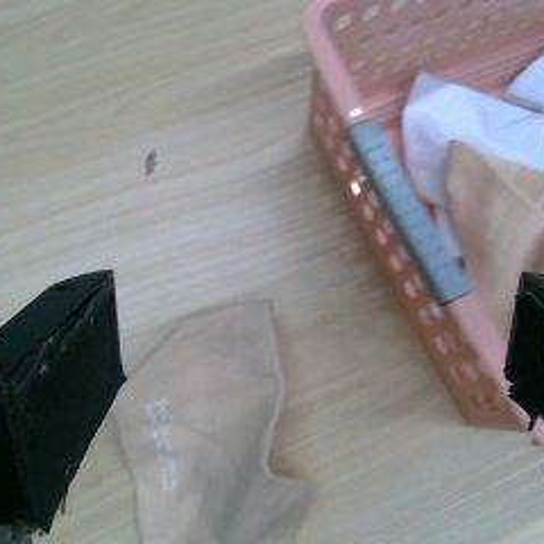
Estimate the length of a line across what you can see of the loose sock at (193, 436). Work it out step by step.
Real span ≈ 7.6 cm
Edge pixels: (125, 452), (277, 418)
Span in the image = √((277 − 125)² + (452 − 418)²) = 156 px
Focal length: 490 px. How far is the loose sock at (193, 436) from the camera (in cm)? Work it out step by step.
Distance from the camera = focal length × real span / span in the image = 490 × 7.6 / 156 = 23.9 cm
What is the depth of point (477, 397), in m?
0.220
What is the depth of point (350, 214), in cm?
28.0
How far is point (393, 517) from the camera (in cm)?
23.3
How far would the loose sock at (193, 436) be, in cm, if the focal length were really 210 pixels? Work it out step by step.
Distance from the camera = focal length × real span / span in the image = 210 × 7.6 / 156 = 10.2 cm
